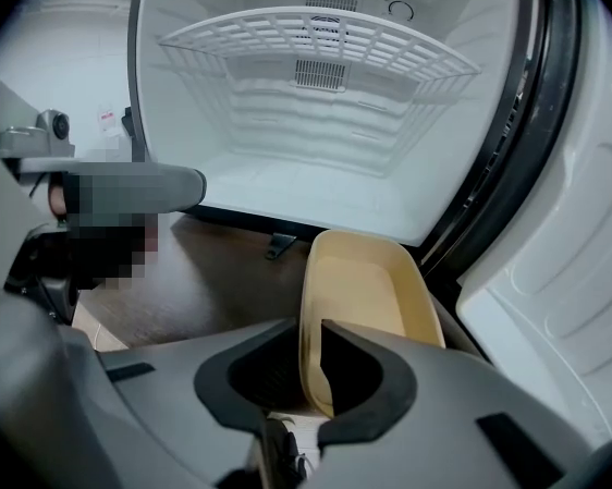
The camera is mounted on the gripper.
distance pixel (355, 236) and the container seen at (364, 294)
a. 3.5 centimeters
b. 6.0 centimeters
c. 1.1 centimeters
d. 2.0 centimeters
b.
Could you estimate how far the container seen at (364, 294) is from the camera?
a. 25.9 centimeters
b. 15.5 centimeters
b.
Range to pixel (355, 236)?
a. 16.8 centimeters
b. 8.9 centimeters
c. 31.7 centimeters
a.
From the camera, how far is pixel (185, 266)?
a. 41.5 centimeters
b. 18.9 centimeters
b.
